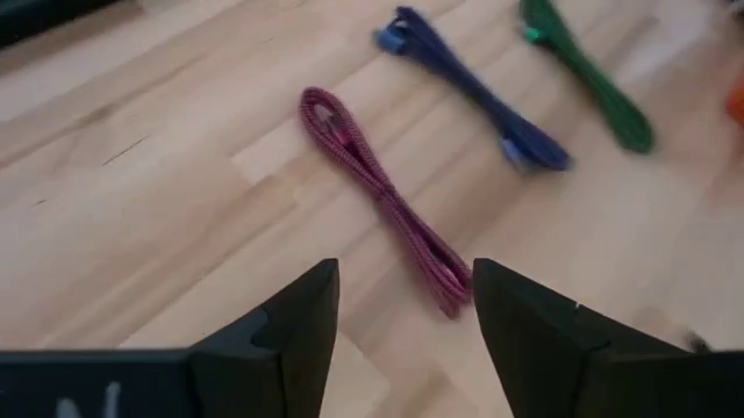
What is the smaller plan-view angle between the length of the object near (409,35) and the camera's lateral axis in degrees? 41 deg
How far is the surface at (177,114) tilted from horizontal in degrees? 0 deg
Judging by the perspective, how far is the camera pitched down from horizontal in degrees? 68 deg
